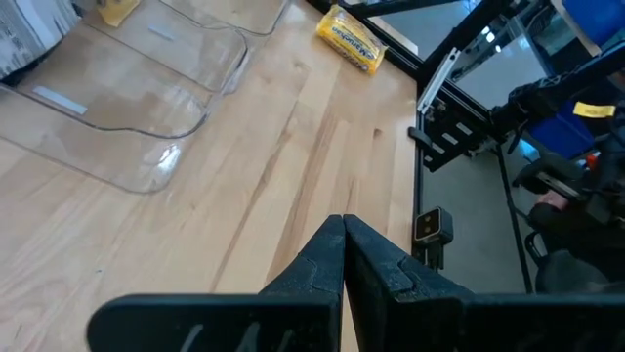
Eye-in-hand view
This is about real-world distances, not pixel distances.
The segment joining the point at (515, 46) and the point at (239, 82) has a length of two hundred seventy-four centimetres.
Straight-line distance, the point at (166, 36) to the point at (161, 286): thirty-two centimetres.
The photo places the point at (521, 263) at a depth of two hundred seven centimetres.
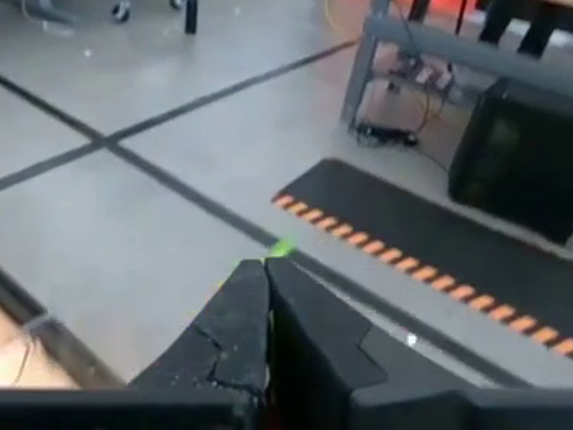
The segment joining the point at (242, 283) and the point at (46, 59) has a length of three hundred five centimetres.
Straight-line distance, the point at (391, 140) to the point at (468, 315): one hundred ten centimetres.
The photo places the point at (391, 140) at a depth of two hundred sixty-six centimetres.
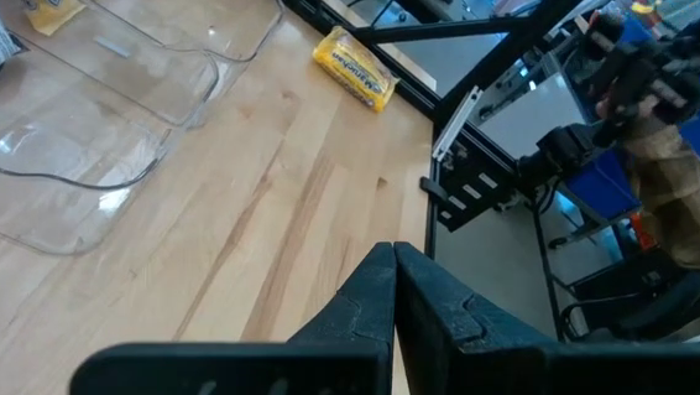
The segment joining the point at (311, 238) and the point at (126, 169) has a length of nineteen centimetres.
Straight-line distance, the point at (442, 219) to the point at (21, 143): seventy-five centimetres.
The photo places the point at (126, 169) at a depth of thirty-five centimetres.
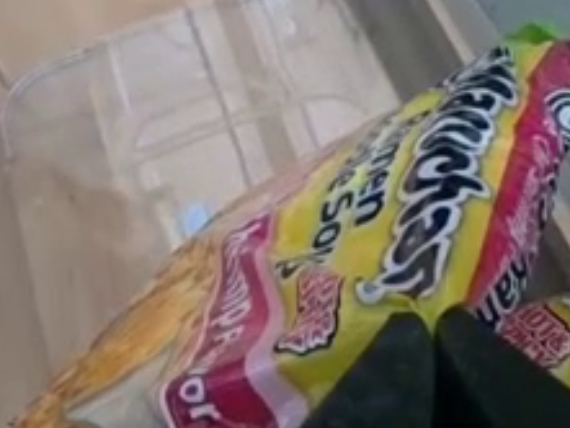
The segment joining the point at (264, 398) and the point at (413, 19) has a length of twenty-one centimetres.
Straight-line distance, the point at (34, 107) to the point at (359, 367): twenty-eight centimetres.
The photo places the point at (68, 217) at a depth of thirty-one centimetres.
